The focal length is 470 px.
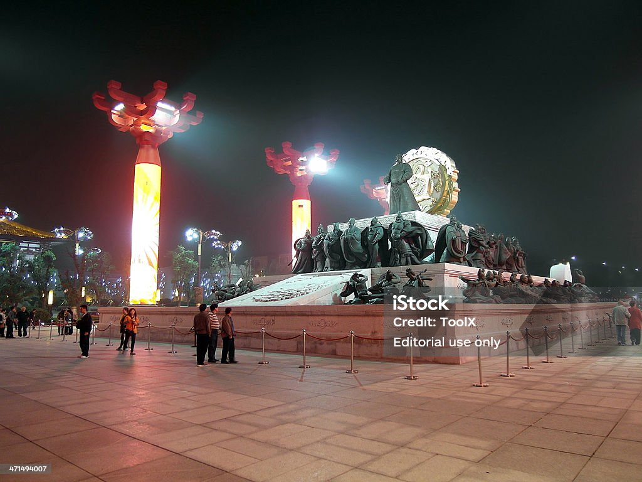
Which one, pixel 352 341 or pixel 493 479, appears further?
pixel 352 341

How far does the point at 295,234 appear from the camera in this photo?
152ft

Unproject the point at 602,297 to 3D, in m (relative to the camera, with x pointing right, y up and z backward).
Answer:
(22.93, -4.57, -38.09)

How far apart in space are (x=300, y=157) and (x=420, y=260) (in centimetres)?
3040

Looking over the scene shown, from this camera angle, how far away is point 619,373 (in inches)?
367

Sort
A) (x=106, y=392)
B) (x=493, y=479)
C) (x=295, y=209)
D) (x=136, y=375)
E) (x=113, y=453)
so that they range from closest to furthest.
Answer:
(x=493, y=479), (x=113, y=453), (x=106, y=392), (x=136, y=375), (x=295, y=209)

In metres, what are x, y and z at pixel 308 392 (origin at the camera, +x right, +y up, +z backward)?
(-0.19, -2.38, -7.35)

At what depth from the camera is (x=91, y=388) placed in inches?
307

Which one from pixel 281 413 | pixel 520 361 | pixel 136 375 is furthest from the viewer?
pixel 520 361

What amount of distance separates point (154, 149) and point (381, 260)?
20.9m

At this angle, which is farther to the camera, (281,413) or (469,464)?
(281,413)

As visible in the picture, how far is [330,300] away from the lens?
53.6 ft

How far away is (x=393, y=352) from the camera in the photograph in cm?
1149

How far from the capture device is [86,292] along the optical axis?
54094 mm

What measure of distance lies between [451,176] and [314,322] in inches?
685

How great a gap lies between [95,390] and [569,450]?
6.82m

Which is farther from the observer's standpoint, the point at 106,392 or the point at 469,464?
the point at 106,392

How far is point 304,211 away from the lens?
155 ft

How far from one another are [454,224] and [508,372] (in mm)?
10714

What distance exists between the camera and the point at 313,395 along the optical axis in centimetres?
710

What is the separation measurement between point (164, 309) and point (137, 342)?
1.73 metres

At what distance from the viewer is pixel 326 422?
550cm

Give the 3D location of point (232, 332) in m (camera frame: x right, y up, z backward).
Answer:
(-2.14, -2.21, -11.36)
